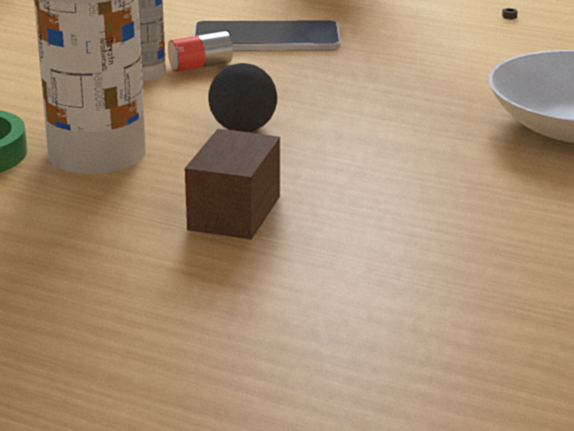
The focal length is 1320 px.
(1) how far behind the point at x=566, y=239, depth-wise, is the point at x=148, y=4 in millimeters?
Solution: About 258 mm.
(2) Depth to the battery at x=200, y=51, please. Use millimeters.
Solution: About 1356 mm.
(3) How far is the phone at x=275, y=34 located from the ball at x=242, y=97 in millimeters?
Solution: About 270 mm.
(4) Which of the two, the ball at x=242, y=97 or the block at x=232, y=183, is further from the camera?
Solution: The ball.
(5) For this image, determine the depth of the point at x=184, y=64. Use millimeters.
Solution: About 1354 mm.
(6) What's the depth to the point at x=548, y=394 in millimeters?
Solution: About 863 mm.
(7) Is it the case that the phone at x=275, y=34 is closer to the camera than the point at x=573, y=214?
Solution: Nope.
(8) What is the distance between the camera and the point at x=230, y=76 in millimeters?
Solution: About 1196 mm.
